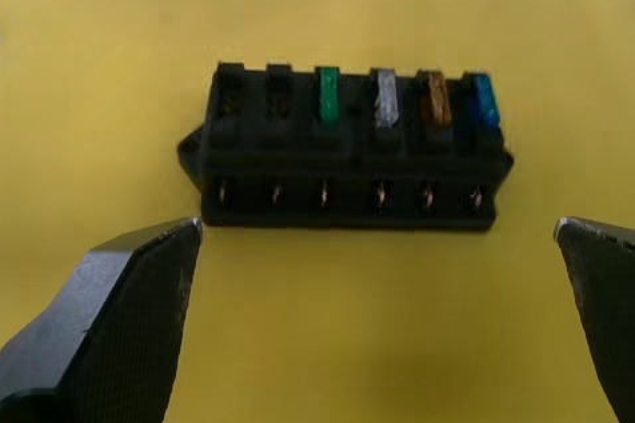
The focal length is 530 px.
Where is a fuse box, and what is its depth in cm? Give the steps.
Position in the image: (348, 147)
Edges: (180, 144), (506, 149)
Apparent span = √((506 − 180)² + (149 − 144)²) = 326 px
True span ≈ 10.5 cm
Depth = focal length × true span ÷ apparent span = 530 × 10.5 ÷ 326 = 17.1 cm
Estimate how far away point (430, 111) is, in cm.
16.1
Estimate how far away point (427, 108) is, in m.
0.16
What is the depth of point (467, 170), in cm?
15.9
